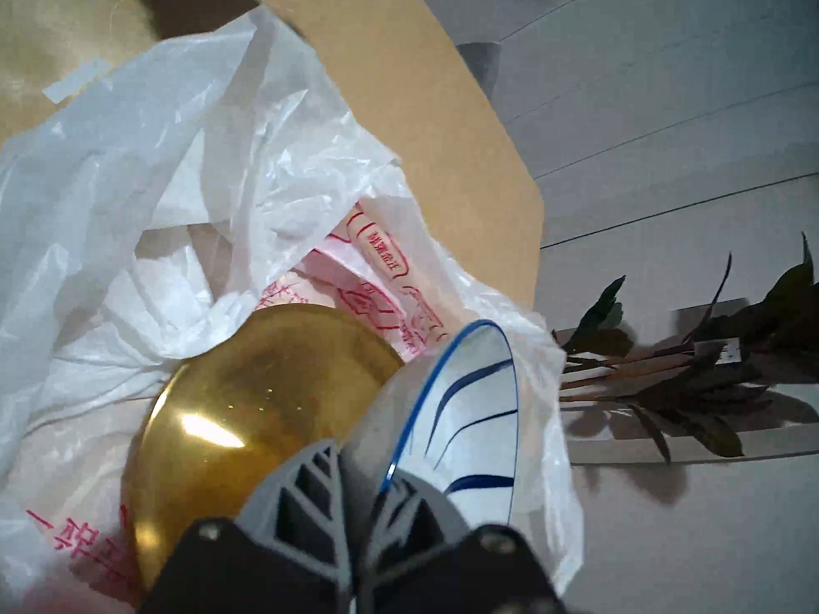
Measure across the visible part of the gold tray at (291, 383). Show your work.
Real size: about 17.3 cm
Opposite edges: (127, 505), (360, 323)
Size in the image = sqrt((360 - 127)^2 + (505 - 323)^2) = 296 px
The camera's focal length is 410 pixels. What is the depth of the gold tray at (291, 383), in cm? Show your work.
Distance = focal length * real size / size in the image = 410 * 17.3 / 296 = 24.0 cm
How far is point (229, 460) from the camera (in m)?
0.211
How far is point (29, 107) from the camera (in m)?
0.171
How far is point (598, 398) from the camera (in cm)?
127.7
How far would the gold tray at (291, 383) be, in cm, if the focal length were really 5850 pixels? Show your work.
Distance = focal length * real size / size in the image = 5850 * 17.3 / 296 = 341.9 cm
